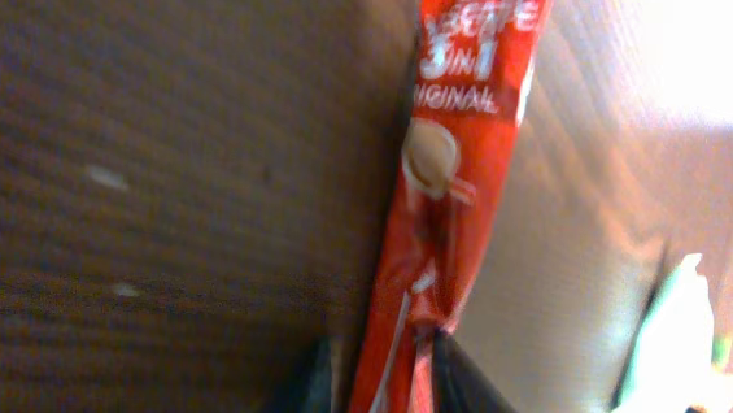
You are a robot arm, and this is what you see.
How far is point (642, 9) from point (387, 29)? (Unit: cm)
19.0

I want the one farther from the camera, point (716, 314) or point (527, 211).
point (716, 314)

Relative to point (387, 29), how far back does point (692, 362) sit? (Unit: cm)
19.5

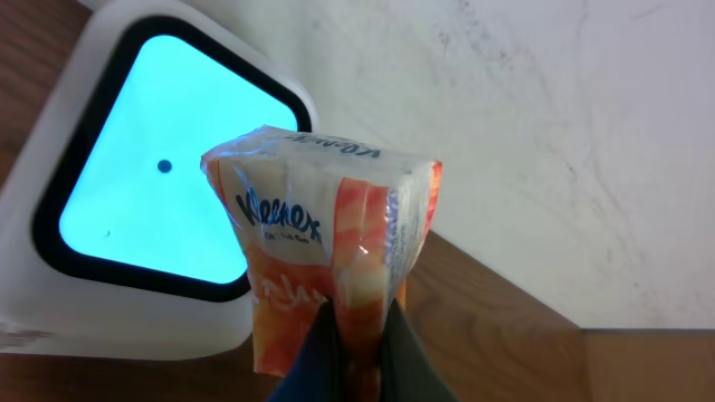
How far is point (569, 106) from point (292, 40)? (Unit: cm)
15.6

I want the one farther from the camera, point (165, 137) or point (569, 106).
point (569, 106)

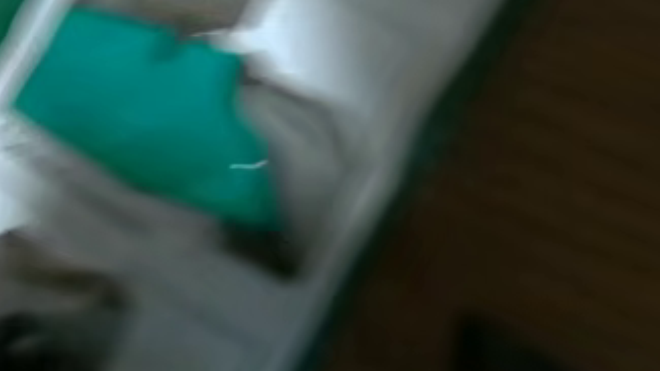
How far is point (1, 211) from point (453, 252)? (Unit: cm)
6.7

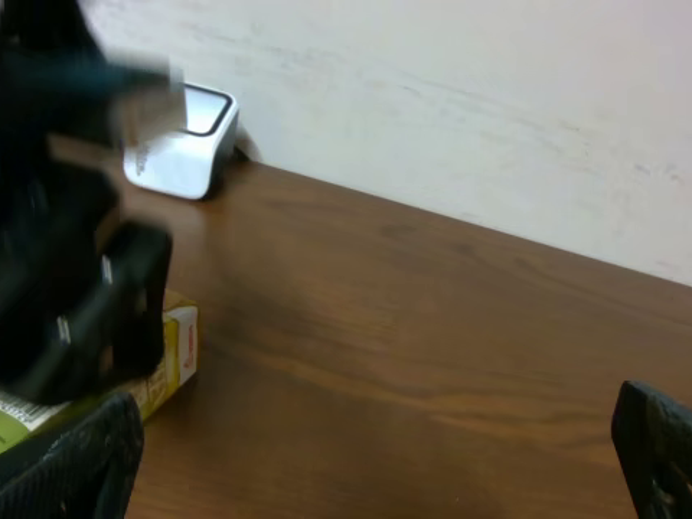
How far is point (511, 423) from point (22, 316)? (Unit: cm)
30.5

